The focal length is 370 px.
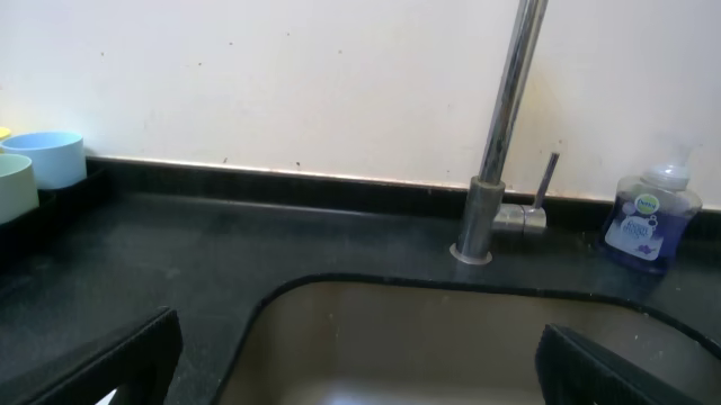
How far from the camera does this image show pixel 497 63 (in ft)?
1.409

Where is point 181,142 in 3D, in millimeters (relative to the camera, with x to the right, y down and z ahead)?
(-234, -85, 487)

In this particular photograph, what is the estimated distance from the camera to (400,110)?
1.499 ft

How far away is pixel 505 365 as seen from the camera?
0.371 m

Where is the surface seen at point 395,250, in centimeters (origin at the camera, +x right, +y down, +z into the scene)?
(4.3, 5.1, 43.0)

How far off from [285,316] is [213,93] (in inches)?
11.45

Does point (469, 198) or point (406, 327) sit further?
point (469, 198)

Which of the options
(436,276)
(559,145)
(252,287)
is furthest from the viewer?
(559,145)

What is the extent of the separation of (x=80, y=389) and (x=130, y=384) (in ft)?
0.048

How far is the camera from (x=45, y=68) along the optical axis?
45.3 cm

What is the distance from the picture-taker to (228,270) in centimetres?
37.8

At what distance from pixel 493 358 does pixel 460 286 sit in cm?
7.9

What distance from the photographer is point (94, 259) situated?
37.9cm

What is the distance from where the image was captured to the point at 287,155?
19.24 inches

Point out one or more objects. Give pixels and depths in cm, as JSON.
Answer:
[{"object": "blue soap bottle", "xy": [648, 221], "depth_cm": 40.9}, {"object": "tap", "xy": [501, 135], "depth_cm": 37.8}]

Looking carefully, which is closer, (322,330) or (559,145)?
(322,330)

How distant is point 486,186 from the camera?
393 millimetres

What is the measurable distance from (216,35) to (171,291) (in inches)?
11.48
